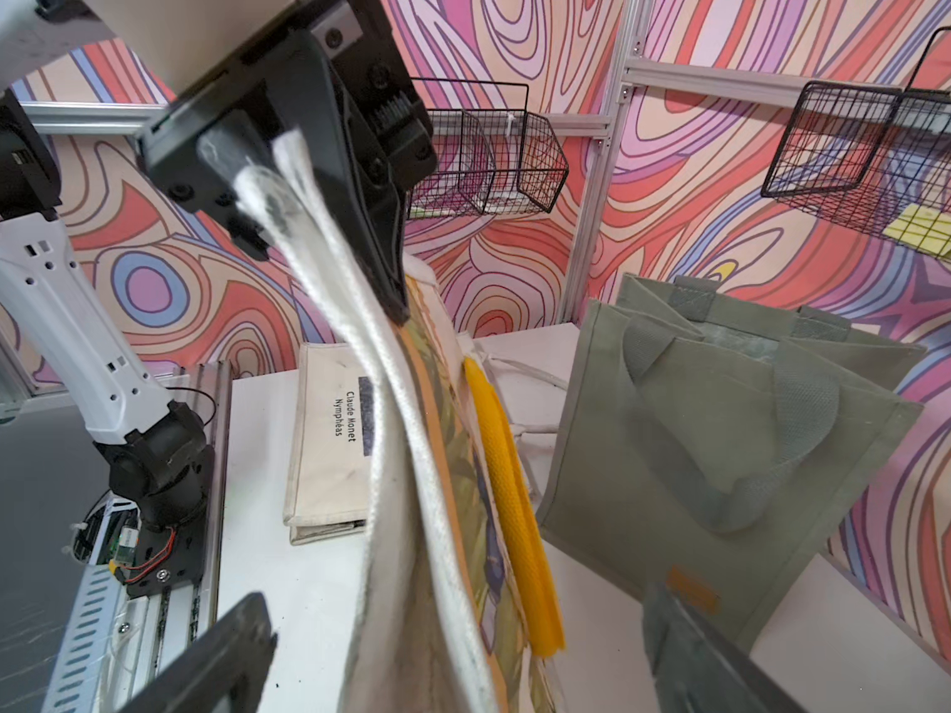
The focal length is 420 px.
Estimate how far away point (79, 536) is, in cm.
49.2
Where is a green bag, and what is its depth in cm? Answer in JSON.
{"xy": [733, 418], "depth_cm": 36.7}
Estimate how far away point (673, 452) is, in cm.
41.0
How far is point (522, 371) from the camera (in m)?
0.807
